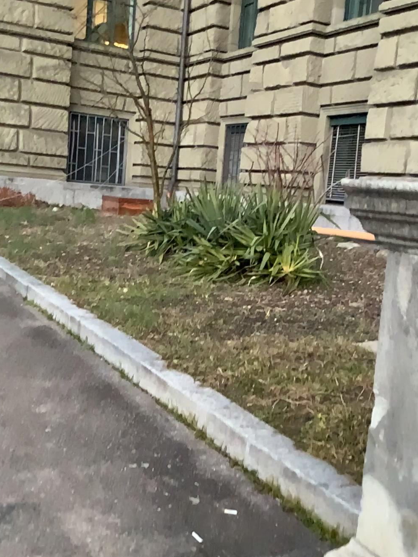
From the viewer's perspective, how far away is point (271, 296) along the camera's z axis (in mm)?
4864

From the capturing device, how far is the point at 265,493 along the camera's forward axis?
242 centimetres

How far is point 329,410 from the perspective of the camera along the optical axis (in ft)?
8.76

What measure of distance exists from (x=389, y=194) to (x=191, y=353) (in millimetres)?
2161

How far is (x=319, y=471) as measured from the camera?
2.27m

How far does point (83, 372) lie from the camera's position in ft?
11.4

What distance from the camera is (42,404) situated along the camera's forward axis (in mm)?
2971

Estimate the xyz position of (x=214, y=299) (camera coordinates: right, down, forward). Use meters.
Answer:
(0.04, 0.15, 4.81)

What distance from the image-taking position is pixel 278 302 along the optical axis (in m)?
4.61

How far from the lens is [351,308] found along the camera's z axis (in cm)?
439

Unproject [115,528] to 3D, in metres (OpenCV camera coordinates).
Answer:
(-0.27, 0.73, 2.01)

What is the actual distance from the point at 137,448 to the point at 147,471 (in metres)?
0.19

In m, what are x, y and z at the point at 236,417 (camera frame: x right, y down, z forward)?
(0.11, 0.55, 2.67)

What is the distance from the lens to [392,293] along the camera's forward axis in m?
1.55
